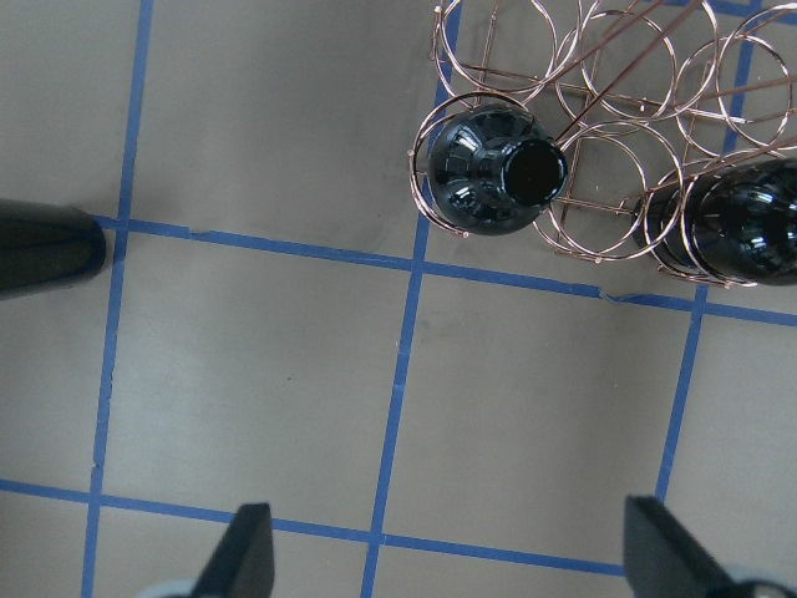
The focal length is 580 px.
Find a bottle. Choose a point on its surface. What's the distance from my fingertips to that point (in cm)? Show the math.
Where the fingertips would meet: at (443, 507), depth ≈ 16.0 cm
Bottle: at (496, 167), depth ≈ 22.9 cm
Ahead = object depth − fingertip depth = 22.9 − 16.0 = 6.9 cm
Right of the fingertips ≈ 2.6 cm
Down from the fingertips ≈ -11.0 cm
Total distance = √(ahead² + right² + down²) = √(6.9² + 2.6² + (-11.0)²) = 13.2 cm
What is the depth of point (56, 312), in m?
0.484
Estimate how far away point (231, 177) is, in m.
0.472
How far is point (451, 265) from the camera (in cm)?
47.9
